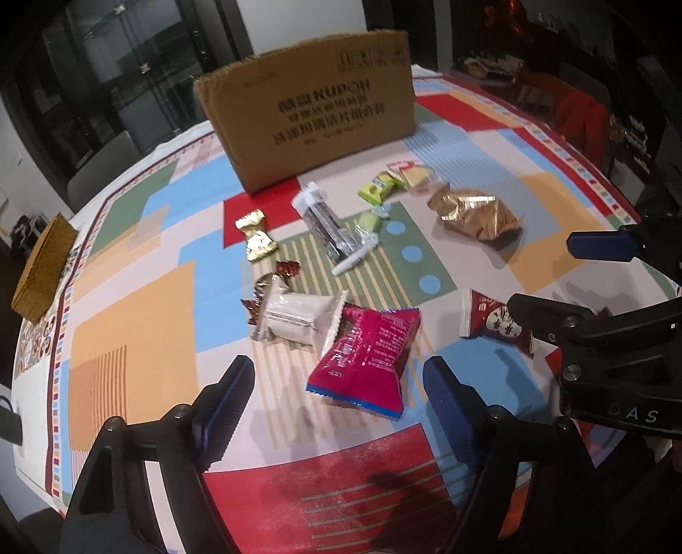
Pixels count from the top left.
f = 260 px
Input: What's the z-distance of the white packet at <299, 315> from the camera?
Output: Around 0.167 metres.
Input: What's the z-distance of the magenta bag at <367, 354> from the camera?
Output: Around 0.145 metres.
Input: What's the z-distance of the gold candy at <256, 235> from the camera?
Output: Around 0.238 metres.
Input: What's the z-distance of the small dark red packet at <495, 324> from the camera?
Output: Around 0.150 metres.
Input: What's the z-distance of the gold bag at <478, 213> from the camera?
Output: Around 0.180 metres.
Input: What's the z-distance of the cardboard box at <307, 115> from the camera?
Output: Around 0.230 metres.
